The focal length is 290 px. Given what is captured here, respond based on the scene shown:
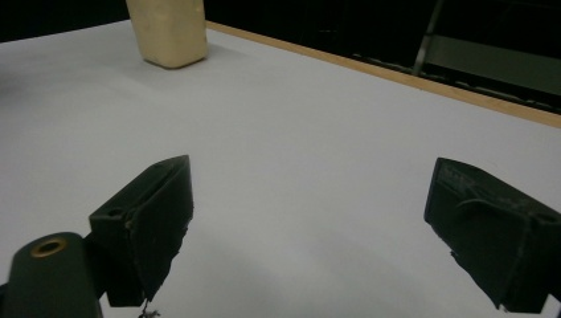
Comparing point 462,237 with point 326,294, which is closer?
point 462,237

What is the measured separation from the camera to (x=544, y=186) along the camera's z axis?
251 millimetres

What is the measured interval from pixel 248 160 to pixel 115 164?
11.7 cm

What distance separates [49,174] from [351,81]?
36.2 centimetres

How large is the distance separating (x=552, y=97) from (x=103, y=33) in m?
1.917

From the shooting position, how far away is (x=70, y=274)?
0.172 feet

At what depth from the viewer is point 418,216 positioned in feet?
0.725

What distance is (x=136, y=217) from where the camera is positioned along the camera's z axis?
6.4 centimetres

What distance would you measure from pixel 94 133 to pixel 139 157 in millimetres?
69

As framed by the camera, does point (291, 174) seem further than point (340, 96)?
No

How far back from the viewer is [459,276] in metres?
0.184

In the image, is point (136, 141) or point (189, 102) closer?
point (136, 141)

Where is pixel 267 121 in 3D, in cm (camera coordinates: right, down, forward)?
(-1.3, -4.2, 32.0)

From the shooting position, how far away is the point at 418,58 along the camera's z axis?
1579mm

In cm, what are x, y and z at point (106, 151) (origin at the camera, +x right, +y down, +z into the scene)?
(-16.3, -0.7, 26.8)

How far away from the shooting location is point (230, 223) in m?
0.210

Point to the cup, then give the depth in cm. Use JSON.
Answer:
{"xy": [168, 31], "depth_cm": 38.0}

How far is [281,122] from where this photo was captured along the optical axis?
0.318 m
